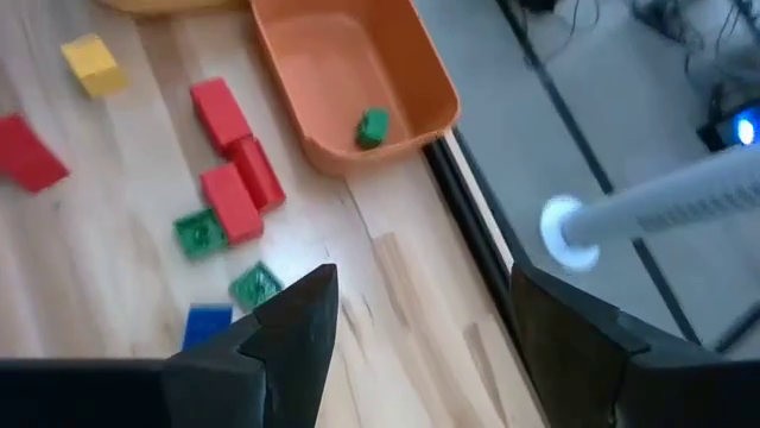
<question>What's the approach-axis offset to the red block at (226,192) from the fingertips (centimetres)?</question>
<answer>20.2 cm along the approach axis.</answer>
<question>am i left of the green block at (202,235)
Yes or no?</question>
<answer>No</answer>
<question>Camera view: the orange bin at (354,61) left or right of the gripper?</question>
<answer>Should be left.</answer>
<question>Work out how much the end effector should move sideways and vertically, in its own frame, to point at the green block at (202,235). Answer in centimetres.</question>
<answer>Aligning the claw with the green block at (202,235) in gripper coordinates takes 16.0 cm to the left and 6.8 cm down.</answer>
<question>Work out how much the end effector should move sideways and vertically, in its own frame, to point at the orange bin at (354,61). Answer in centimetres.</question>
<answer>To line the gripper up with the orange bin at (354,61) in its own frame, it should move 4.7 cm to the left and 6.6 cm up.</answer>
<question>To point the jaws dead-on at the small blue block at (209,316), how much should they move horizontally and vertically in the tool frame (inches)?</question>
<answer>The gripper should go 5.9 in to the left and 4.8 in down.</answer>
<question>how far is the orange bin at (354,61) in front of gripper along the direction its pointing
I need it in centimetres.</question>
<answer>Close to 35.5 cm.</answer>
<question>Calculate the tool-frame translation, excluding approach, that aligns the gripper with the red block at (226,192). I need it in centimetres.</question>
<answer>The in-plane displacement from the gripper axis to the red block at (226,192) amounts to 14.2 cm to the left and 3.6 cm down.</answer>
